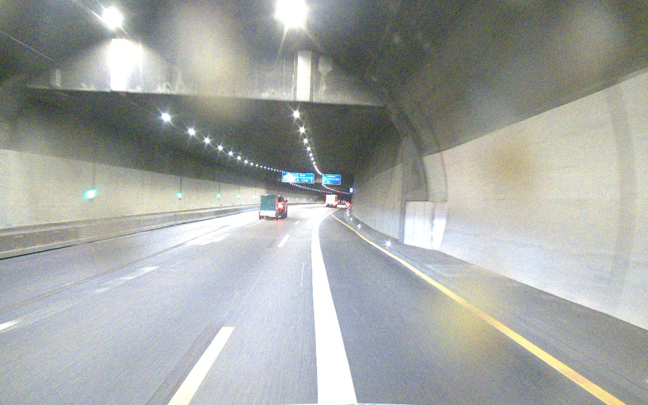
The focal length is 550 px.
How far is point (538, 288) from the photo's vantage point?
950cm

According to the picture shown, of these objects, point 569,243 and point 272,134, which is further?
point 272,134

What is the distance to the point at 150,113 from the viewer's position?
80.2 ft

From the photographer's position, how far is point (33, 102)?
75.1 feet

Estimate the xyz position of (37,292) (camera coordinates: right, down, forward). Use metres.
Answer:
(-4.63, 1.38, 8.98)

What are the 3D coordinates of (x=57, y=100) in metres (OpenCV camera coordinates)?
(-11.02, -4.02, 22.87)

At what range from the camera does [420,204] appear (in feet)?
62.0

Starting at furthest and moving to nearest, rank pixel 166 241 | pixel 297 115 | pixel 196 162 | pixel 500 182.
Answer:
pixel 196 162 → pixel 297 115 → pixel 166 241 → pixel 500 182

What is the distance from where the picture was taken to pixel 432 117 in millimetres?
16712

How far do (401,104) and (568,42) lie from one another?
11080 millimetres

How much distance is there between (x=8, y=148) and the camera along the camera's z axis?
21692 millimetres

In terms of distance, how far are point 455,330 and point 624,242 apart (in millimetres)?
2858

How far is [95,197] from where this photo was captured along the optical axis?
30717mm

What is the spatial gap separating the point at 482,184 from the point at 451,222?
303 centimetres

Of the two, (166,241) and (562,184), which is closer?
(562,184)

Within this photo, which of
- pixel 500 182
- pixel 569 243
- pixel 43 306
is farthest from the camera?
pixel 500 182

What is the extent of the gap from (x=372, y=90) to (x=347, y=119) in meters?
4.39

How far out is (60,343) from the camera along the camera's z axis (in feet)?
19.0

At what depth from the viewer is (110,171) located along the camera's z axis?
32.7 meters

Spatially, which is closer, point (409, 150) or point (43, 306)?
point (43, 306)

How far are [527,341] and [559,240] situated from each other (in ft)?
12.7

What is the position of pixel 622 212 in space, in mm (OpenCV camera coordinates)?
(4158, 136, 7675)

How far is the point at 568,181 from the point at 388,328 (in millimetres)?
4521
